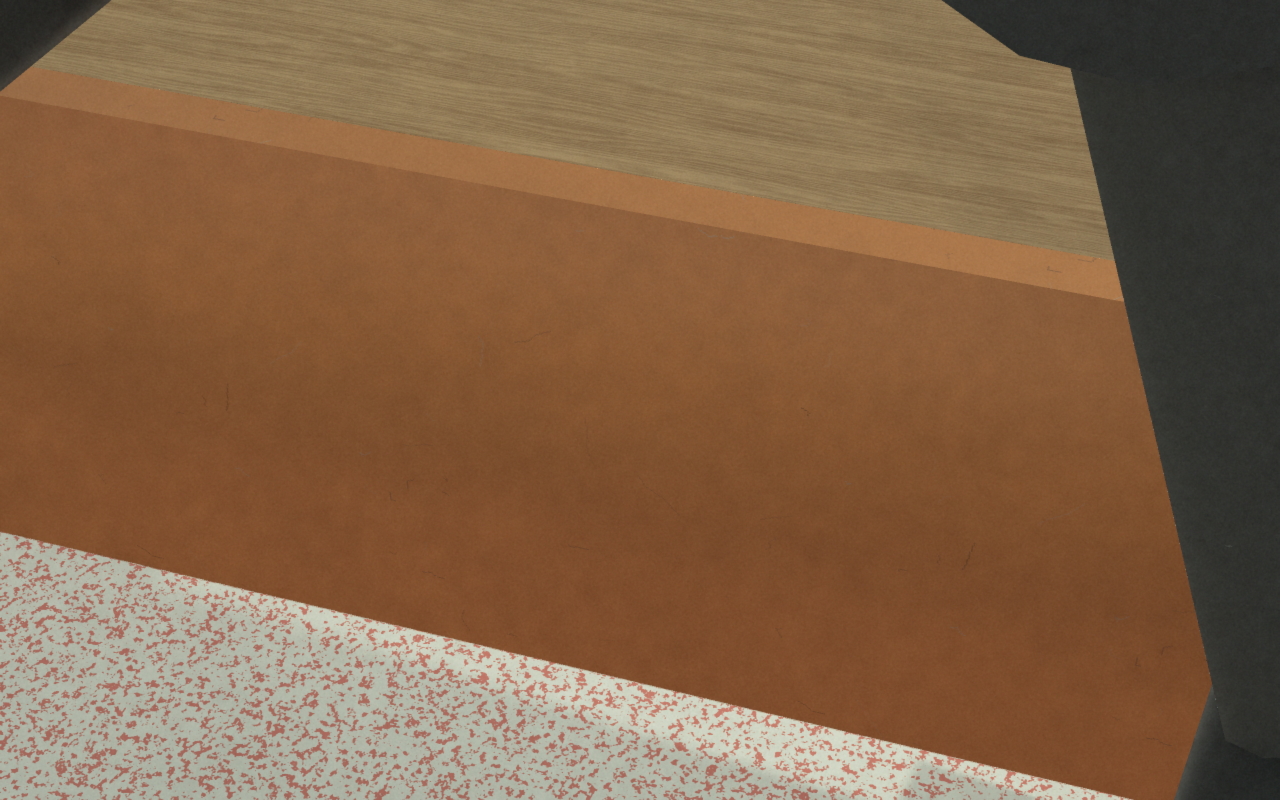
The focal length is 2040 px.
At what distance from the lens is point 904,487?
0.735 meters

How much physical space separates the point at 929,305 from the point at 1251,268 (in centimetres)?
29.5

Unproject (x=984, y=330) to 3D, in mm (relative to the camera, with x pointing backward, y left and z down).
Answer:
(-677, -114, -23)

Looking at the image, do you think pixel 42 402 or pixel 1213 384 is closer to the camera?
pixel 1213 384

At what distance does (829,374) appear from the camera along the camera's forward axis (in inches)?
27.97

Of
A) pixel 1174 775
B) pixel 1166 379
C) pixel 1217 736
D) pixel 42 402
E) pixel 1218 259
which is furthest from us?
pixel 42 402

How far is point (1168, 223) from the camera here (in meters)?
0.387

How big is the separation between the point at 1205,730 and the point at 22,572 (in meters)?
0.417

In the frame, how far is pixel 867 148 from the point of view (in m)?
2.365

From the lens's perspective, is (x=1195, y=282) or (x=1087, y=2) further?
(x=1195, y=282)

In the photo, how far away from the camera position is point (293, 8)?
102.20 inches

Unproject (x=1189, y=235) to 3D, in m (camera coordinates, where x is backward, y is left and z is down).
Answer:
(-0.386, -0.104, -0.031)

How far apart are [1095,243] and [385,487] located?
60.90 inches

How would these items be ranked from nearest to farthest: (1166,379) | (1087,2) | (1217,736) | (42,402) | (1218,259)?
1. (1087,2)
2. (1218,259)
3. (1166,379)
4. (1217,736)
5. (42,402)

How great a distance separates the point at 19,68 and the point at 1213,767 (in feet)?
1.021

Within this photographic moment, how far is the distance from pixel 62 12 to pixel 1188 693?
1.680 feet

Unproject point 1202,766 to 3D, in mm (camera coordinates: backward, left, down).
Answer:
(-490, -135, 88)

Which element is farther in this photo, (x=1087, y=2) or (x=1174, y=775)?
(x=1174, y=775)

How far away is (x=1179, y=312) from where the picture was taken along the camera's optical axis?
40.0cm

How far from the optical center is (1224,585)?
442mm

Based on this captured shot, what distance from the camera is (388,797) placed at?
0.649 m

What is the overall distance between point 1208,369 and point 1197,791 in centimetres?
12.6

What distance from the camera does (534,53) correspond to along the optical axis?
8.255 ft
